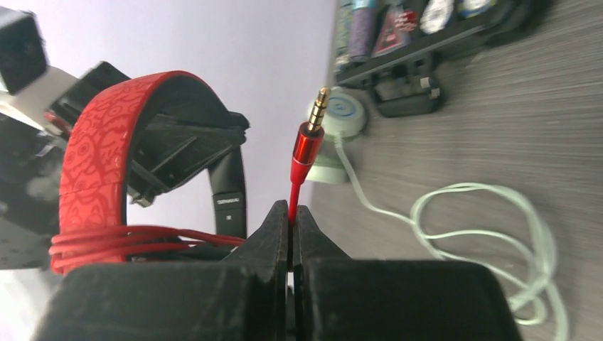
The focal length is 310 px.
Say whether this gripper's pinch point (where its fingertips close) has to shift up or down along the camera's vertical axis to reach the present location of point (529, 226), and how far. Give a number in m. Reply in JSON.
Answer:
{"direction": "down", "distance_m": 0.028}

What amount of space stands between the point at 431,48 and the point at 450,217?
18.6cm

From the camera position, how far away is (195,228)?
0.765 m

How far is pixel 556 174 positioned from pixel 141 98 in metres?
0.306

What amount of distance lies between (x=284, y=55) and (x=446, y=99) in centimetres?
50.7

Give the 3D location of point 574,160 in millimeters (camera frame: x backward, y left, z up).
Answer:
(-237, -216, 11)

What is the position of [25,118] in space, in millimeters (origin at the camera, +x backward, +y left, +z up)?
(-206, 184, 38)

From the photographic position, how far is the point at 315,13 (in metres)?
0.786

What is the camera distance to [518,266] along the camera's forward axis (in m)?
0.269

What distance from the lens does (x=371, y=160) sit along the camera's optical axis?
0.510 m

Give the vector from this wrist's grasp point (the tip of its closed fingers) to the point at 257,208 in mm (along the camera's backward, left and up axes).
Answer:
(-662, 102, -72)

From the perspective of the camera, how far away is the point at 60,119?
0.655 ft

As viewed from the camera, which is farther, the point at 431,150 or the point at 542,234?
the point at 431,150

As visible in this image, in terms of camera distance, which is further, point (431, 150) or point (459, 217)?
point (431, 150)

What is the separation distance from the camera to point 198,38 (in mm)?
705

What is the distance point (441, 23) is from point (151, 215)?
692 millimetres

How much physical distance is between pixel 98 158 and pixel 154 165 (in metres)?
0.102

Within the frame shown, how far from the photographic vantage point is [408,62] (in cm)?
36.7

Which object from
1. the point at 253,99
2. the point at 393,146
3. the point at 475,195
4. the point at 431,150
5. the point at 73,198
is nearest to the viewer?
the point at 73,198

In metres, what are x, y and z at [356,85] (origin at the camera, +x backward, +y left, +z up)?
(-0.518, -0.099, 0.150)

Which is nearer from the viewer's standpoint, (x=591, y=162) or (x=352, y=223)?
(x=591, y=162)

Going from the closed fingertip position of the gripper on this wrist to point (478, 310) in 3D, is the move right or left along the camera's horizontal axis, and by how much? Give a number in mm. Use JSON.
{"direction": "right", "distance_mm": 21}

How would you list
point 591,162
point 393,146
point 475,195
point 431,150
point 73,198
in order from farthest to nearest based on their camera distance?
point 393,146 > point 431,150 > point 475,195 > point 591,162 > point 73,198

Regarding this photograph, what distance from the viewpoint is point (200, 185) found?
753 mm

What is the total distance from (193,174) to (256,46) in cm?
59.1

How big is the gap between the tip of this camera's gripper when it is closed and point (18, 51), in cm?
20.5

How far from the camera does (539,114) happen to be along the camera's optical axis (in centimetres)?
26.4
